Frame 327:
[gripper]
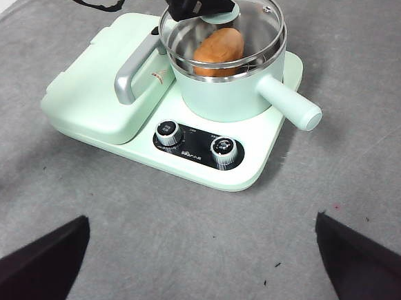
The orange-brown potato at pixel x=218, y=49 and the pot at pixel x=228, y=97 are 64 millimetres apart.
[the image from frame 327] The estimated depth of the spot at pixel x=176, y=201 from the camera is 442 millimetres.
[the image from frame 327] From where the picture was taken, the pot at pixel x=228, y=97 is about 392 millimetres away.
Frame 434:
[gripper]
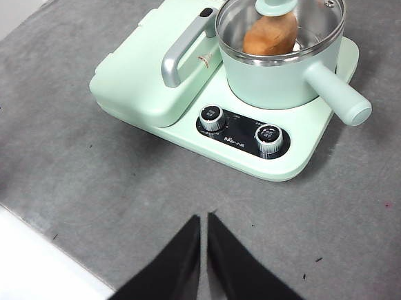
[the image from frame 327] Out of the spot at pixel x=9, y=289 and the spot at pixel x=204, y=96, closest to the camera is the spot at pixel x=9, y=289.
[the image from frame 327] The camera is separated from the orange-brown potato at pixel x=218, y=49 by 400 millimetres.
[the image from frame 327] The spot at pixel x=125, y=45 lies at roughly 517 millimetres from the camera.
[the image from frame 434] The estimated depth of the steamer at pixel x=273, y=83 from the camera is 378 millimetres.
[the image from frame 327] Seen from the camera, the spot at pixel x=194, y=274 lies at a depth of 382 millimetres.
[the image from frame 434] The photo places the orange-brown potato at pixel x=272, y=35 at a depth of 382 millimetres.
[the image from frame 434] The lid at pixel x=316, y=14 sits 394 millimetres from the camera.
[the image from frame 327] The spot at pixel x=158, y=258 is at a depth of 400 millimetres.
